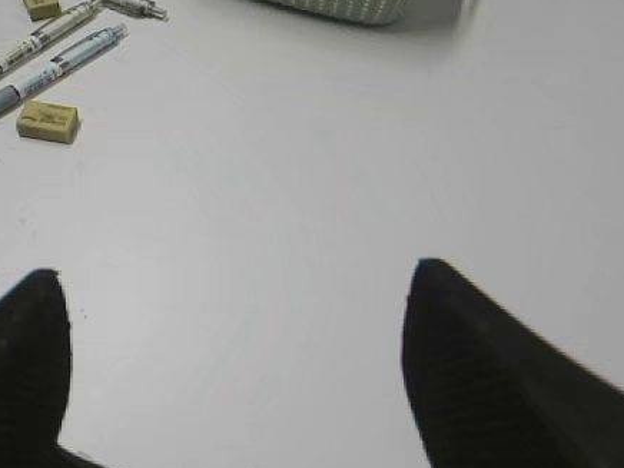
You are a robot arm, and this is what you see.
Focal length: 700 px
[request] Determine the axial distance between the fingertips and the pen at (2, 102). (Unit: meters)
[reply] 0.320 meters
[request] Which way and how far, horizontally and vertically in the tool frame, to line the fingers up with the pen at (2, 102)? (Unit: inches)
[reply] left: 5.6 inches, down: 2.7 inches
